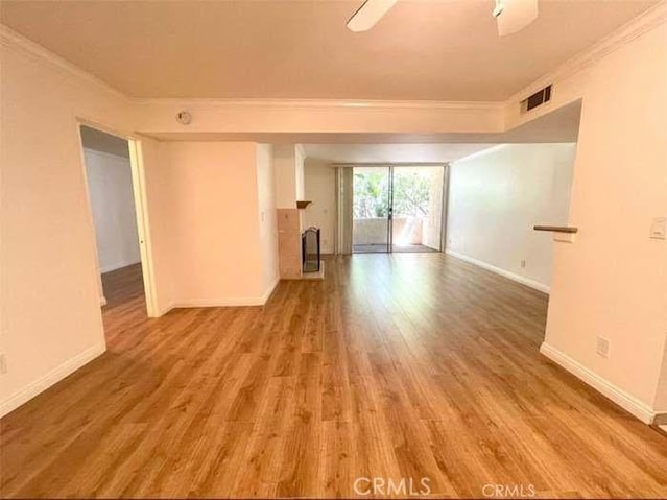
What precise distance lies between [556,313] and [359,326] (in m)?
1.71

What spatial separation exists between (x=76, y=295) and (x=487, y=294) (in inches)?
179

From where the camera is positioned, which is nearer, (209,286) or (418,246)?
(209,286)

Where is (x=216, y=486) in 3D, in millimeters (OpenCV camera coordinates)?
(-520, 1055, 1344)

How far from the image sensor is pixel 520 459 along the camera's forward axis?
4.85 feet

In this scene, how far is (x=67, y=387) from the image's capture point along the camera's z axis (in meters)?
2.11

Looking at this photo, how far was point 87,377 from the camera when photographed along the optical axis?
2.25m

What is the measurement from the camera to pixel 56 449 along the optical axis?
5.16ft

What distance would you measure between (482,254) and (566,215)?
7.09 feet

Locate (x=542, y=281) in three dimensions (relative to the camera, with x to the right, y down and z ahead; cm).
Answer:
(300, 45, 434)

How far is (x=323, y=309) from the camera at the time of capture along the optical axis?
12.1 ft

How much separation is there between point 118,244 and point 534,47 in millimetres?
7153

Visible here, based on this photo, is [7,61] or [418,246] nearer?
[7,61]

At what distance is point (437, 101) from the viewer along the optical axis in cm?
304

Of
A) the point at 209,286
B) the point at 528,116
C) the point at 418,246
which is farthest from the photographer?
the point at 418,246

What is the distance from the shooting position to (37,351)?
2039 millimetres

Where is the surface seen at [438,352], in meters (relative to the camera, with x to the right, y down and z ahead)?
(0.90, 0.87, 2.58)

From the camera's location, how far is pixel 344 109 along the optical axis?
304cm

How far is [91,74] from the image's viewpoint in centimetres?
240

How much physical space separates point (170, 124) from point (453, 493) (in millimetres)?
3584

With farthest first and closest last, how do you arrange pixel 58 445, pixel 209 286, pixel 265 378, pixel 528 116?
pixel 209 286, pixel 528 116, pixel 265 378, pixel 58 445

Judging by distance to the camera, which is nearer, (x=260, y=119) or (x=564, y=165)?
(x=260, y=119)

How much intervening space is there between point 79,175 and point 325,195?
5.85m
